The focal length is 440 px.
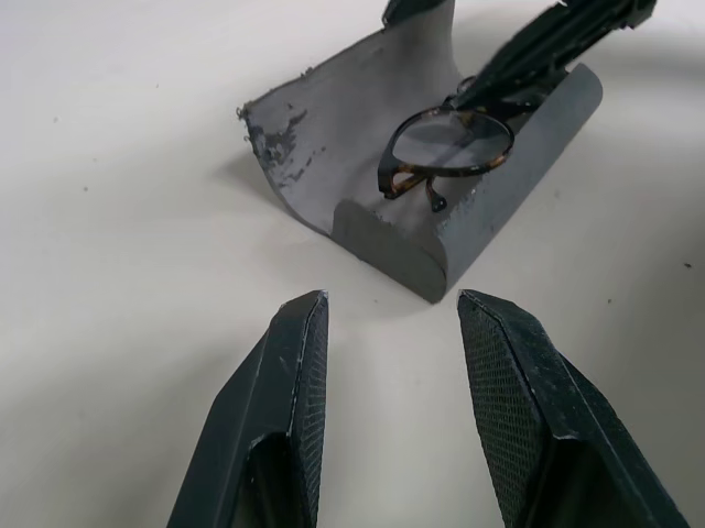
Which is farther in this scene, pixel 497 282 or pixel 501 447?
pixel 497 282

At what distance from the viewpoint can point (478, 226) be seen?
16.5cm

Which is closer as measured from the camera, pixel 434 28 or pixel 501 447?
pixel 501 447

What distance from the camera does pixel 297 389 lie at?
0.066 m

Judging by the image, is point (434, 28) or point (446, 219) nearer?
point (446, 219)

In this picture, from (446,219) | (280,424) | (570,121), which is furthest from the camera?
(570,121)

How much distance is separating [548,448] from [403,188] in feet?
0.448

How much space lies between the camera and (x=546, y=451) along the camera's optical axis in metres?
0.061

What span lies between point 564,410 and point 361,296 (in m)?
0.111

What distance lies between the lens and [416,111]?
0.766 ft

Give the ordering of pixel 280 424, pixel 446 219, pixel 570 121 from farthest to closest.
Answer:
pixel 570 121 → pixel 446 219 → pixel 280 424

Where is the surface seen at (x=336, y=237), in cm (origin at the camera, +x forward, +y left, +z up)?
(18.4, 0.7, 1.2)

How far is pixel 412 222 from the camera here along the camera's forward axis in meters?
0.180

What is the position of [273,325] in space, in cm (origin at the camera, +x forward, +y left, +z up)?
(8.0, 1.4, -1.1)

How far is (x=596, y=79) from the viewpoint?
0.215m

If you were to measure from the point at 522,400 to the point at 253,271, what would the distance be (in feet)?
0.429

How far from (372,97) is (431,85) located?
0.044m

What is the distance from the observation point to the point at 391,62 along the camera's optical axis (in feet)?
0.703

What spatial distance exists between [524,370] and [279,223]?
0.143m

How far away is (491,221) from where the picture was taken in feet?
0.566

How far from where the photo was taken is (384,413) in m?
0.135

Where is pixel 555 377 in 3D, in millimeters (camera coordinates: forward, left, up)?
(67, -31, -17)

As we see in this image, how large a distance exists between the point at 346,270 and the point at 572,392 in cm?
12.0
